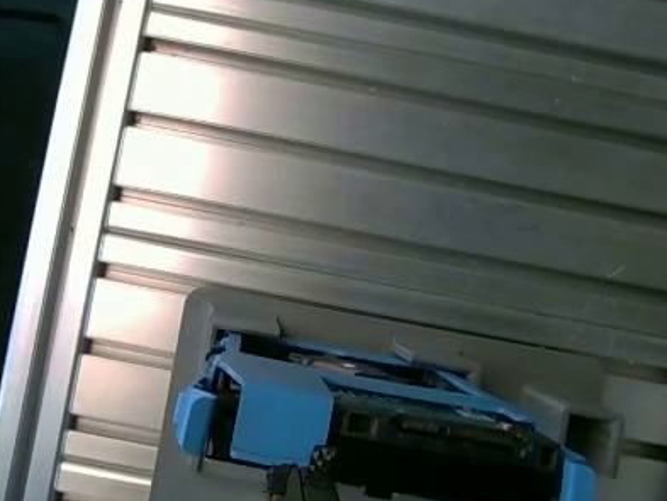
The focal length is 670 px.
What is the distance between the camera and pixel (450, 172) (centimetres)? Its depth is about 35.5 centimetres.
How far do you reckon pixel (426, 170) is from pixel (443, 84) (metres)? Somewhere around 0.046 metres.
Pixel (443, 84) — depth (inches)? About 13.9 inches from the camera.
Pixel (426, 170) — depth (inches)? 13.9 inches.
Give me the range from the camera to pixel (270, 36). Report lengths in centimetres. It's roughly 34.4 centimetres from the lens.
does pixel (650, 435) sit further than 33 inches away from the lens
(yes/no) No.
